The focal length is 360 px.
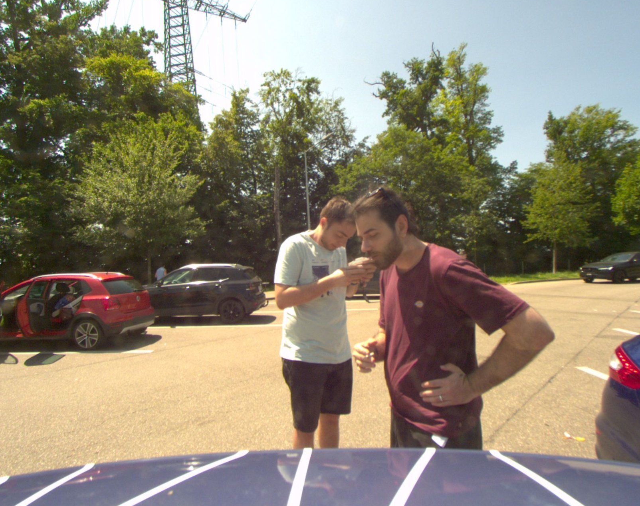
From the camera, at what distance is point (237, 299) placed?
9316mm

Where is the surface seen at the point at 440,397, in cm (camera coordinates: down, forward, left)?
(46, 114, -38)

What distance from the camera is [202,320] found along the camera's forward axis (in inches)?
373

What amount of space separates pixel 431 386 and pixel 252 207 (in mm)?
24220

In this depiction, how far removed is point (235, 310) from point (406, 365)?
859 cm

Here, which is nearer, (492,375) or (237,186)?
(492,375)

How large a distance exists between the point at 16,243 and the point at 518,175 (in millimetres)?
43452

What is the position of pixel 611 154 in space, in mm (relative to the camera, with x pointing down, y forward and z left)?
(-10986, 42471, -32792)

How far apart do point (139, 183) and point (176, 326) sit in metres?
9.89

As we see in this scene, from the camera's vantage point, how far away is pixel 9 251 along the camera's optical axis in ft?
60.6

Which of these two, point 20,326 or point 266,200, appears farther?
point 266,200

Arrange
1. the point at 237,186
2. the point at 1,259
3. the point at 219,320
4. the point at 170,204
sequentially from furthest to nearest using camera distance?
the point at 237,186, the point at 1,259, the point at 170,204, the point at 219,320

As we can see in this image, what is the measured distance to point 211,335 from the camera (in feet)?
28.2

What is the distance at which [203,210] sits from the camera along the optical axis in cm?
2558

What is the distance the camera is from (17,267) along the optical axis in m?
19.3

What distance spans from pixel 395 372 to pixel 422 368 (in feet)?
0.48

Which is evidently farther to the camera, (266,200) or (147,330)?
(266,200)

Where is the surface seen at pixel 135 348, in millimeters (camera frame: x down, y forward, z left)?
(1997, 7417, 3857)

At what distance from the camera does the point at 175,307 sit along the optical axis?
30.6 feet

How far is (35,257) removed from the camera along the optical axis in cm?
1928

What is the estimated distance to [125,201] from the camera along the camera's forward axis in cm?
1546

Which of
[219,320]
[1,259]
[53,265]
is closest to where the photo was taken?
[219,320]

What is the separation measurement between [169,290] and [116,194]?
326 inches
